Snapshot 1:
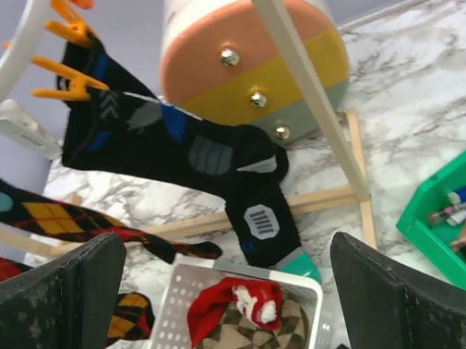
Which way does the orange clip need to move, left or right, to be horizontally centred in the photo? Right.
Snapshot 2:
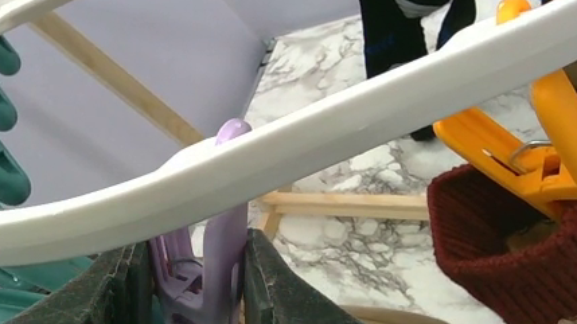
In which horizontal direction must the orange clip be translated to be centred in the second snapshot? Left.
